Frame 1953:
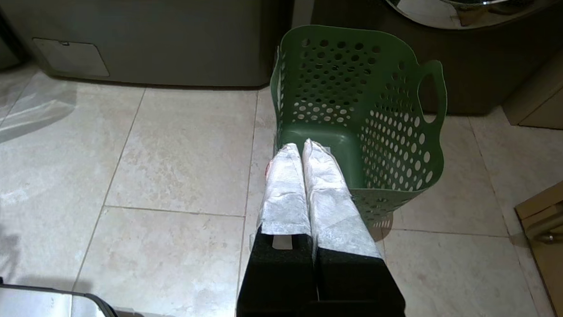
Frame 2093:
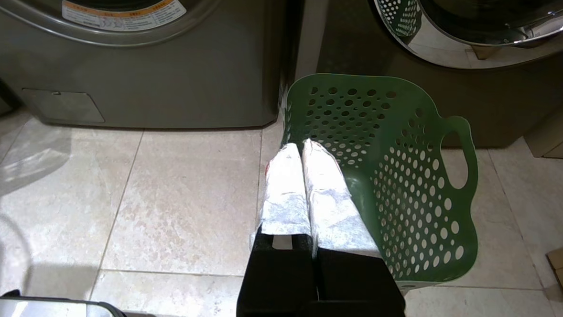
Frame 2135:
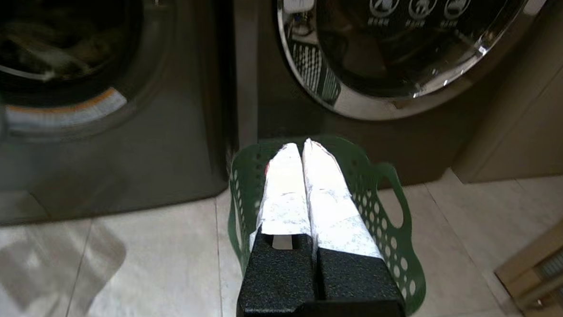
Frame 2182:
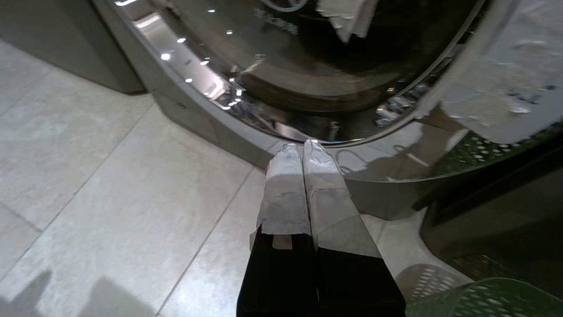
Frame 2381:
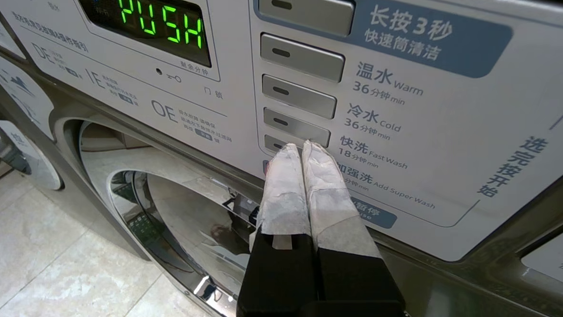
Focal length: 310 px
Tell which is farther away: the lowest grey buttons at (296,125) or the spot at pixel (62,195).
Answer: That's the spot at pixel (62,195).
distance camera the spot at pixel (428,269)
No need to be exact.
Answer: Around 15 cm.
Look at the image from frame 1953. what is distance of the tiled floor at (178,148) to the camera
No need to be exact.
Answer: It's 81 cm away.
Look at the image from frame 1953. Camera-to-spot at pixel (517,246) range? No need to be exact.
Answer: Its depth is about 76 cm.
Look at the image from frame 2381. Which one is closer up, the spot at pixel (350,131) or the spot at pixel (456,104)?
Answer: The spot at pixel (456,104) is nearer the lens.
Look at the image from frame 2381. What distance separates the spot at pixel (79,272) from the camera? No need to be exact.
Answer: Estimated at 97 cm.
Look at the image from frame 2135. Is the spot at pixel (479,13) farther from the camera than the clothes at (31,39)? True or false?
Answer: True.
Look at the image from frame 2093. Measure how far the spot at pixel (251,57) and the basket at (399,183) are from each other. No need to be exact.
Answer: Looks like 42 cm.
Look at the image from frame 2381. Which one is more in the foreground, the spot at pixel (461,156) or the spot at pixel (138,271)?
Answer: Looks like the spot at pixel (461,156).
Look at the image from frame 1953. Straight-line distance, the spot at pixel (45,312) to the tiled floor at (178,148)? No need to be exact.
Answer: Around 49 cm.
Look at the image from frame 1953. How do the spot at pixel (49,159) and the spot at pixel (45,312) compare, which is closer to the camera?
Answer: That would be the spot at pixel (45,312).
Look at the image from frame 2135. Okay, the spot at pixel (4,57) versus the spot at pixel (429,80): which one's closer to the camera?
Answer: The spot at pixel (4,57) is closest.
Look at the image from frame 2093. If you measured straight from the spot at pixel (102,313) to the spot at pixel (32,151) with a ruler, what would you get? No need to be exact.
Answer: About 63 cm, straight-line.
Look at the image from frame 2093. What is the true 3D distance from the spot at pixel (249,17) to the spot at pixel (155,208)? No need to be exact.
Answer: Close to 48 cm.
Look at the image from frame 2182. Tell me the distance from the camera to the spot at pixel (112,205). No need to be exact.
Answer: I'd say 70 cm.
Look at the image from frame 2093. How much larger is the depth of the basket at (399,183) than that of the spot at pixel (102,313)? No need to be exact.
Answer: Around 28 cm deeper.
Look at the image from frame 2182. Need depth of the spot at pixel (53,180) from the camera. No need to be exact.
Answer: Around 73 cm.
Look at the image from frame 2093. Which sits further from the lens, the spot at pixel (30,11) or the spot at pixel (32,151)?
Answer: It would be the spot at pixel (32,151).
